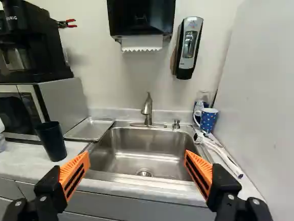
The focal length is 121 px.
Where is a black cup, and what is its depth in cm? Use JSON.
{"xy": [51, 141], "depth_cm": 50.0}
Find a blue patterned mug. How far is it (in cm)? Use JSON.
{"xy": [208, 119], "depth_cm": 72.3}
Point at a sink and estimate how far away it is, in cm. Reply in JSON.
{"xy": [121, 161], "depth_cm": 84.3}
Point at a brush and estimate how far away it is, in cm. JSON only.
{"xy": [223, 155], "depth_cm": 54.9}
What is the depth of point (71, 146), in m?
0.651
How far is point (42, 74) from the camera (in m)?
0.592
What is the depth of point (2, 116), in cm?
62.1
